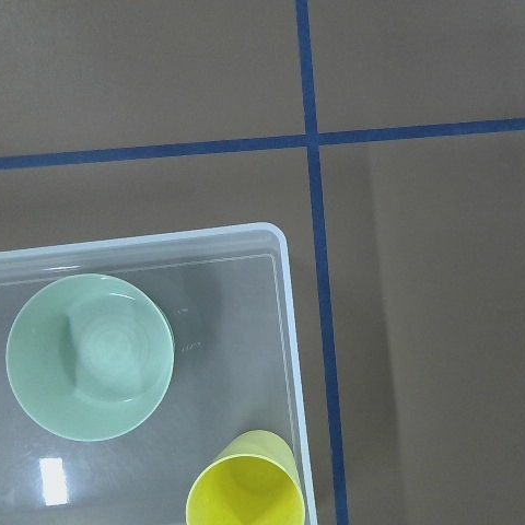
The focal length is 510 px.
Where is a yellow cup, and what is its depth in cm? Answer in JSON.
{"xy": [249, 486], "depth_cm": 40.4}
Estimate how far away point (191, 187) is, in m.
0.41
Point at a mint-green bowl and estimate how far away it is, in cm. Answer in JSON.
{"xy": [90, 349], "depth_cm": 40.7}
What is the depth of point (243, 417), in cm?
40.9
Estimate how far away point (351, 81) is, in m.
0.41
